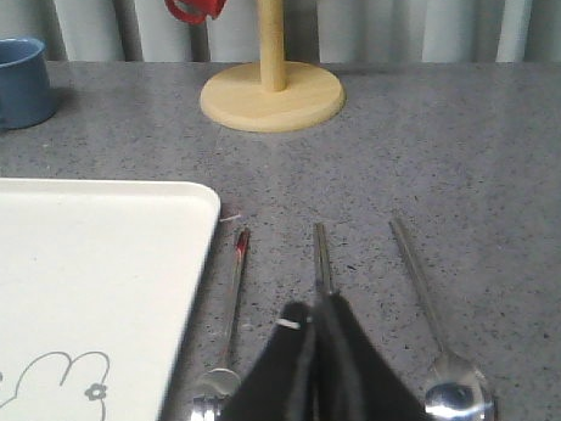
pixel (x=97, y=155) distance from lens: 54.1 centimeters
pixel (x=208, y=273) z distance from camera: 41.0 centimeters
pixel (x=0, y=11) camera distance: 70.9 centimeters
